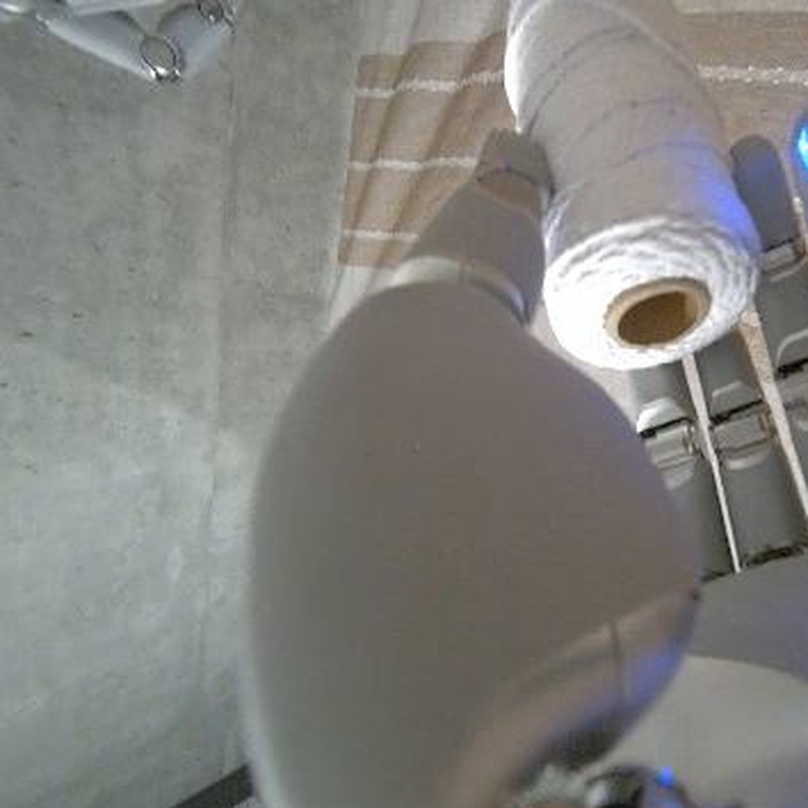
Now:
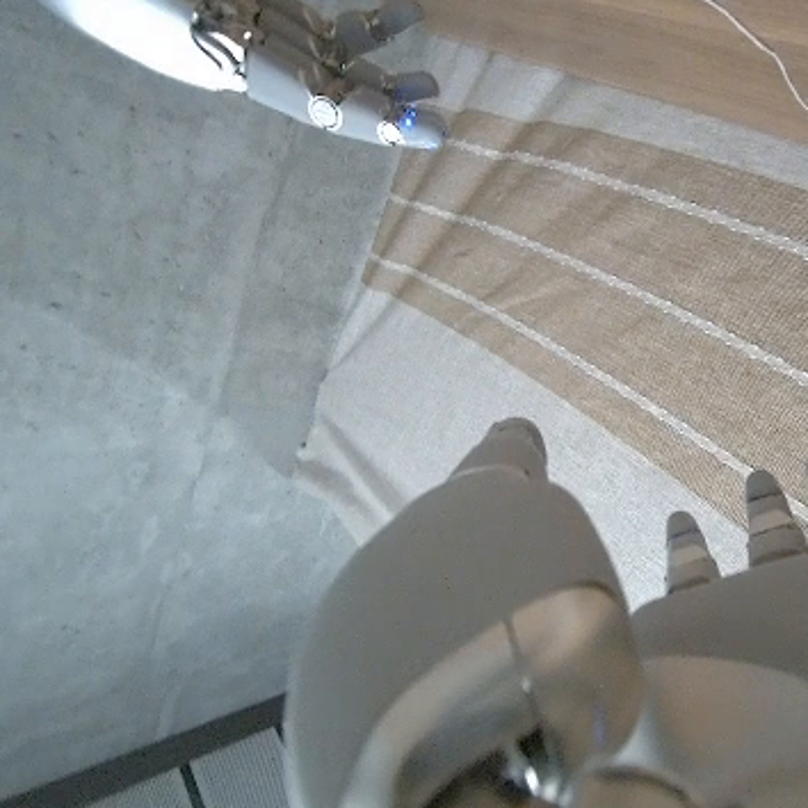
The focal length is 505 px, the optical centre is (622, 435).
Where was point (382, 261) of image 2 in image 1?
[355, 233]
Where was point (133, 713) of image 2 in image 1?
[197, 749]
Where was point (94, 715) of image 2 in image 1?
[159, 758]
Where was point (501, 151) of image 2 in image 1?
[456, 81]
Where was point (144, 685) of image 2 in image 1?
[202, 720]
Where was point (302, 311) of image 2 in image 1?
[284, 305]
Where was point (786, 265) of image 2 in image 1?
[788, 96]
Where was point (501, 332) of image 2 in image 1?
hidden
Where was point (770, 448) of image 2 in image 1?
hidden
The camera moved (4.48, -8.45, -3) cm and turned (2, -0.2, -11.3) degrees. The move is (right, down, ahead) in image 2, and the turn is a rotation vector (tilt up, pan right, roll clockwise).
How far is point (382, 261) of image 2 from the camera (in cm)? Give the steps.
Same point in image 1: (355, 233)
Lens distortion: small, but non-square pixels can throw off triangulation
Depth by eye ≈ 92.3 cm
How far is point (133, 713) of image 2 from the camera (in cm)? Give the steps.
Same point in image 1: (197, 749)
Lens distortion: small, but non-square pixels can throw off triangulation
Depth by eye ≈ 103.2 cm
